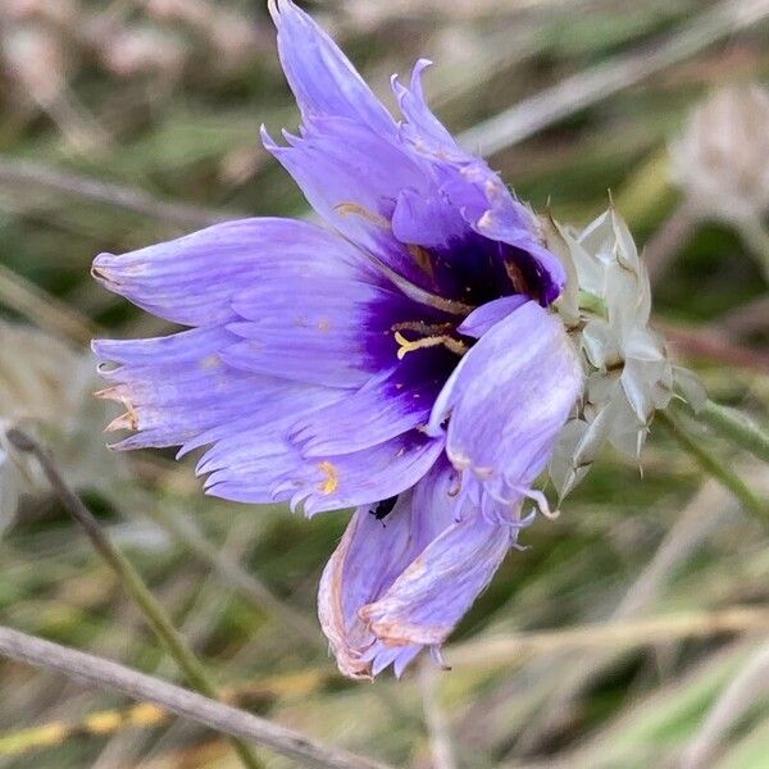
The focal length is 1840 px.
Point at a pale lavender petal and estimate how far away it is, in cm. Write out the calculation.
Pixel: (222, 267)
Edges: (104, 285), (350, 246)
Size in pixels = sqrt((350 - 104)^2 + (285 - 246)^2) = 249 px
Real size ≈ 1.5 cm
Distance from the camera = focal length * real size / size in pixels = 1840 * 1.5 / 249 = 11.1 cm
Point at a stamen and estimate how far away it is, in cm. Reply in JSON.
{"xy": [419, 291], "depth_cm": 11.3}
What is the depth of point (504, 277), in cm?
11.2
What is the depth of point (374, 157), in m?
0.106
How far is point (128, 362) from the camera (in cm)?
11.0
